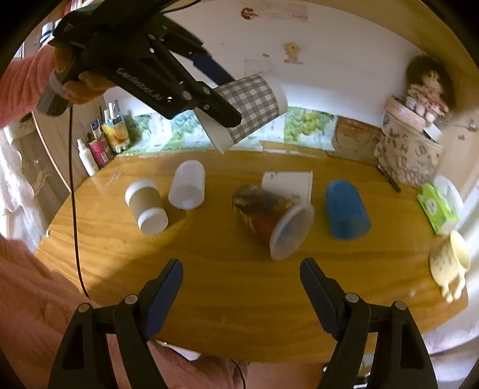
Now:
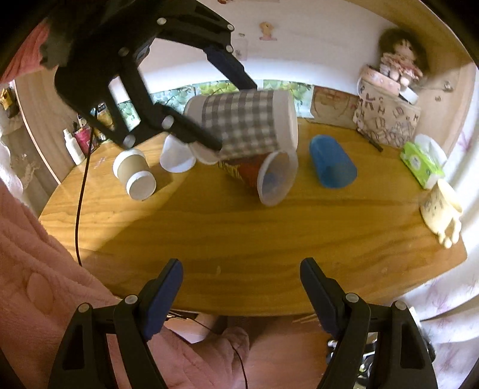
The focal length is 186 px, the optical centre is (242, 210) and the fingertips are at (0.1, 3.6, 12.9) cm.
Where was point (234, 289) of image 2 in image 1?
[237, 338]
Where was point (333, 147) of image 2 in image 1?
[350, 194]
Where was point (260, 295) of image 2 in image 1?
[262, 346]
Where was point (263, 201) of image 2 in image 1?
[274, 256]
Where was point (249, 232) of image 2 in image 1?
[256, 284]
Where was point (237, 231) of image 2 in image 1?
[244, 283]
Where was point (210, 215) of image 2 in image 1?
[220, 262]
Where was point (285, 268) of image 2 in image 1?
[288, 323]
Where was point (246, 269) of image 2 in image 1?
[251, 321]
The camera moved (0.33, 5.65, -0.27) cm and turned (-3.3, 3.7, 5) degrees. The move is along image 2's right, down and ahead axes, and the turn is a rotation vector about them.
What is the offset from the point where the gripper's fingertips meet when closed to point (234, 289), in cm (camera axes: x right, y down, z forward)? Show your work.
Same point in image 1: (237, 338)
Lens distortion: too large to triangulate
Depth ≈ 20.1 cm
Right of the camera ≈ -0.9 cm
Down from the camera ≈ 9.1 cm
Offset = (right, down, depth) − fingertips = (-0.9, 9.1, 20.1) − (0.1, 3.6, 12.9) = (-1.0, 5.5, 7.2) cm
Between the fingers? no
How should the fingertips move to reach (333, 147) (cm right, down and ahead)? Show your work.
Same point in image 1: (350, 194)
Lens distortion: too large to triangulate
Depth ≈ 27.6 cm
Right of the camera ≈ 15.4 cm
Down from the camera ≈ -10.8 cm
Offset = (right, down, depth) − fingertips = (15.4, -10.8, 27.6) − (0.1, 3.6, 12.9) = (15.3, -14.4, 14.7) cm
Between the fingers? no
